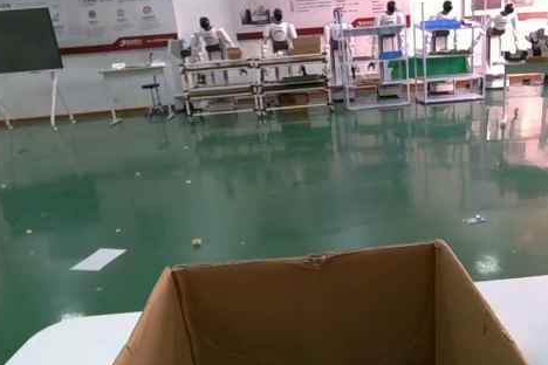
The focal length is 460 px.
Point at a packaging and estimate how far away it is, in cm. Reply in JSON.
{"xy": [272, 330], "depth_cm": 41.7}
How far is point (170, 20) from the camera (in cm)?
665.4
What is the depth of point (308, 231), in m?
3.031
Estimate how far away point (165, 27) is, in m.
6.675
